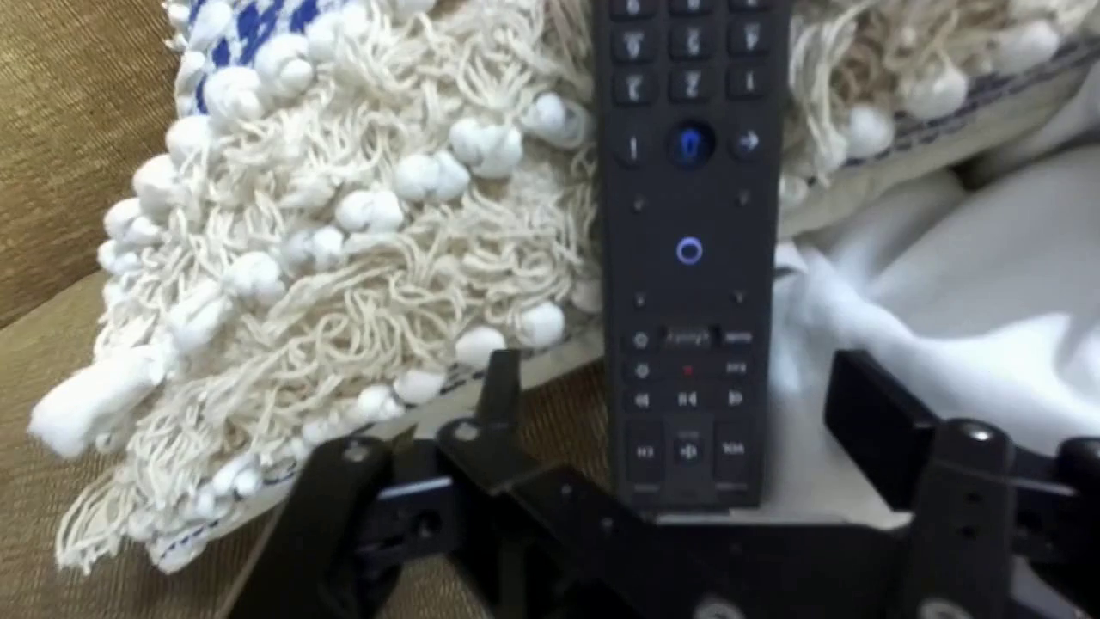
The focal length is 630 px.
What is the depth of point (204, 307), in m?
0.177
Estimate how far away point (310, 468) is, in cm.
10.7
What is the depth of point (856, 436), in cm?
14.6
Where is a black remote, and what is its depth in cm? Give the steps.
Location: (689, 52)
Edge pixels: (603, 257), (773, 257)
Size in pixels = 773 − 603 = 170 px
Actual size ≈ 4.1 cm
Depth = focal length × actual size ÷ size in pixels = 630 × 4.1 ÷ 170 = 15.2 cm
